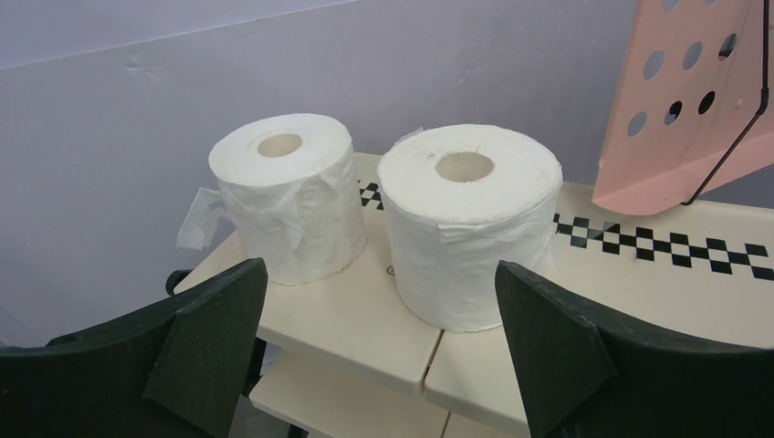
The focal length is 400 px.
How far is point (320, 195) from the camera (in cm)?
28.6
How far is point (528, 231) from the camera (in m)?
0.226
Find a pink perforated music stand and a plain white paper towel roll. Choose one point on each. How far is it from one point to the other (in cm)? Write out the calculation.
Pink perforated music stand: pixel (686, 105), depth ~ 31.8 cm
Plain white paper towel roll: pixel (465, 169), depth ~ 26.8 cm
Offset in the image plane ~ 20.0 cm
Depth offset = 31.8 - 26.8 = 5.0 cm
Total distance = sqrt(offset in the image plane**2 + depth offset**2) = sqrt(20.0**2 + 5.0**2) = 20.6 cm
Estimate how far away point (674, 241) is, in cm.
31.7
